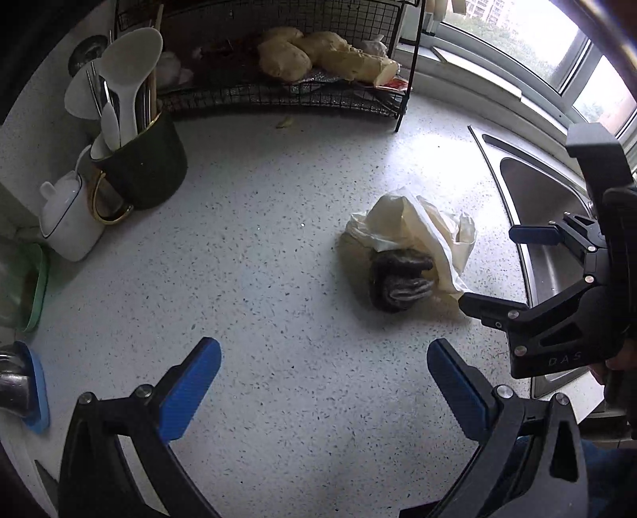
**So how far away from us is the spot at pixel (499, 358) in this picture in cm?**
Approx. 17.7 cm.

**Is the spot at pixel (124, 222) or the spot at pixel (155, 144) the nearer one?**
The spot at pixel (155, 144).

**Give me the range from the camera to the spot at pixel (290, 438). In cm, please.**
Approx. 14.7 cm.

**What is the Euclidean distance between the spot at pixel (290, 438) and the spot at pixel (378, 432) in cm?**
Approx. 6.7 cm.

